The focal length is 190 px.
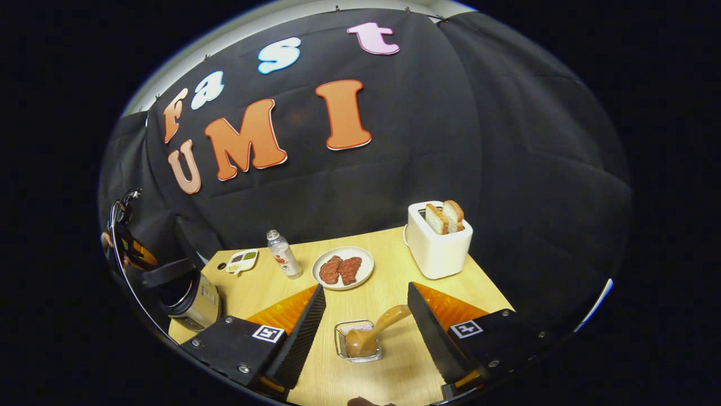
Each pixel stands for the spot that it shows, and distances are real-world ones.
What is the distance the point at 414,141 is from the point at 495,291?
2.028 ft

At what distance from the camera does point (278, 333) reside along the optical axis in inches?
2.44

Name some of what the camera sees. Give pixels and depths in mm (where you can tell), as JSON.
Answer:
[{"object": "white toaster", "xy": [437, 246], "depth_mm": 371}, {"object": "water bottle", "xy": [283, 255]}, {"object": "wire chopstick holder", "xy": [344, 327]}, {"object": "wooden spoon", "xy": [374, 332]}, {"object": "tabletop", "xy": [388, 372]}]

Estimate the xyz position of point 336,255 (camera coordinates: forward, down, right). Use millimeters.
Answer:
(604, 192, -89)

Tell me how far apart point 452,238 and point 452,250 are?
0.041 metres

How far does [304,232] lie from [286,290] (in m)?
0.336

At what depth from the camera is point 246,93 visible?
0.464 metres

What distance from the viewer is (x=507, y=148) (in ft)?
1.560

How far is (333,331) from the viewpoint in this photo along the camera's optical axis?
32.3 cm

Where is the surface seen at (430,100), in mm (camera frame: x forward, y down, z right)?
(540, -456, 260)

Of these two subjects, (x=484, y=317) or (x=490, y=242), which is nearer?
(x=484, y=317)

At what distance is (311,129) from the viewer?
0.577 metres

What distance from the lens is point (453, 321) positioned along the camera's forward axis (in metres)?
0.075

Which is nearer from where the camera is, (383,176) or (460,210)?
(460,210)

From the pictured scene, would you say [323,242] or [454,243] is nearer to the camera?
[454,243]

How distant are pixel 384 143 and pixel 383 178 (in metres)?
0.151

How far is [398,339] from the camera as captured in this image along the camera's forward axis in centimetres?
27.8

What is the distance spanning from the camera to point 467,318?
0.074 metres
